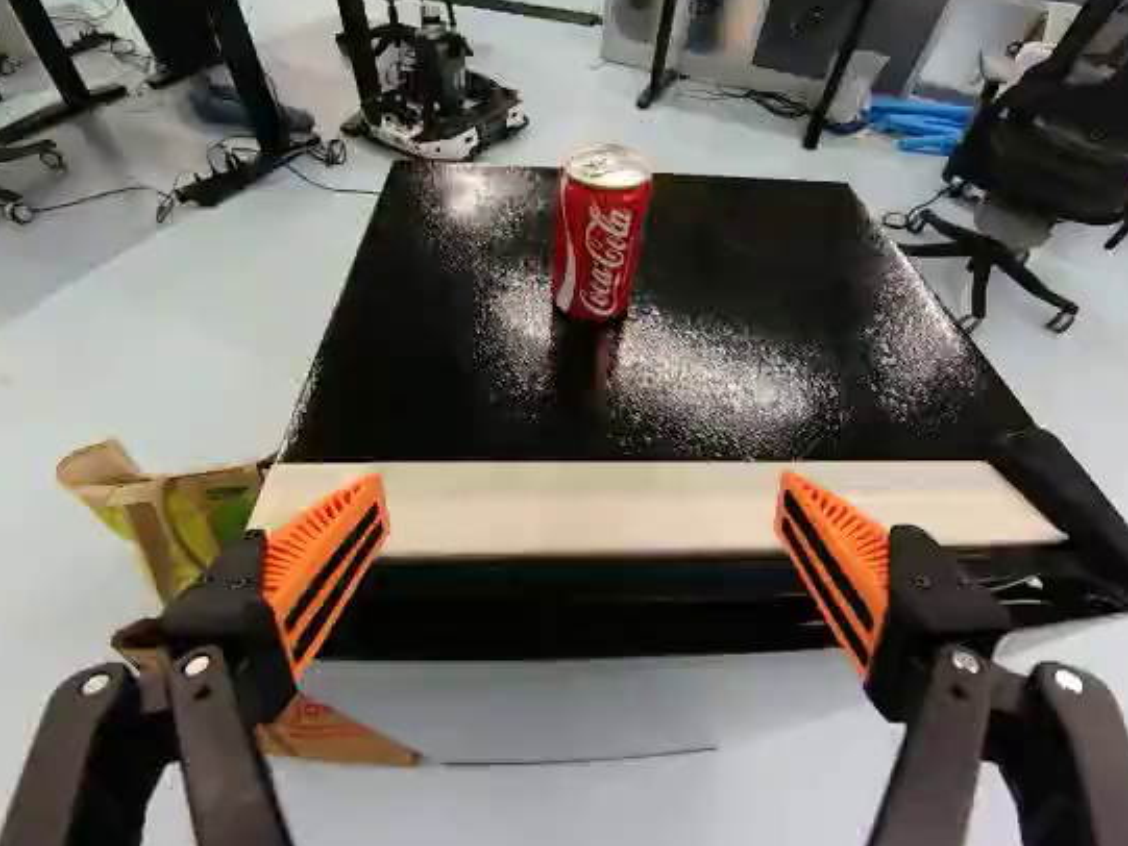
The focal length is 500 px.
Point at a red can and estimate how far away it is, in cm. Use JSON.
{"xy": [601, 209], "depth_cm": 28.8}
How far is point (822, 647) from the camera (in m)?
0.253
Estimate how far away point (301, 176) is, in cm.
193.5
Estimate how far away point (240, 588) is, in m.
0.119
